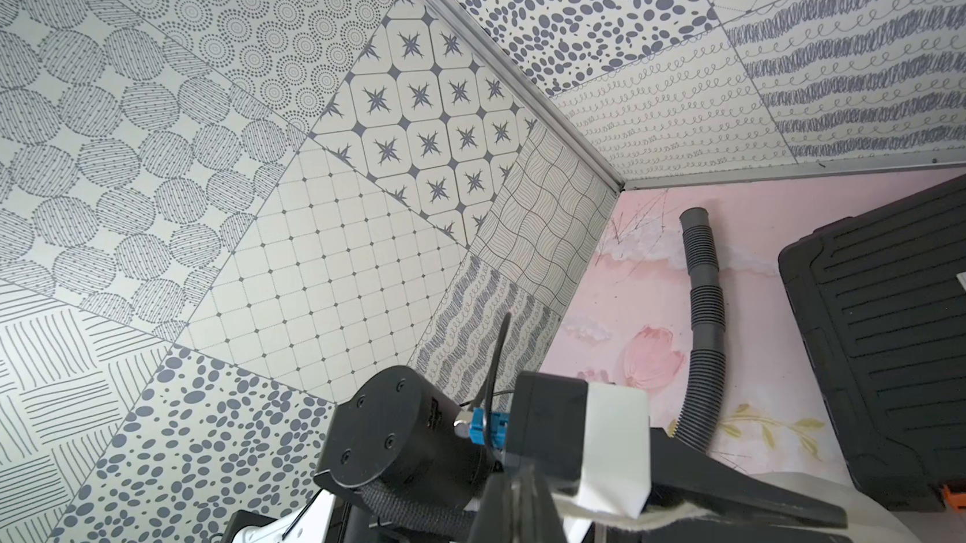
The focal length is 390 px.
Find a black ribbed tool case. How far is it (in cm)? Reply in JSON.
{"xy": [941, 377], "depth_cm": 33.9}
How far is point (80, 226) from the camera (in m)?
0.51
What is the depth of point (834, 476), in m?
0.42
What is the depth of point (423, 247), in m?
0.75
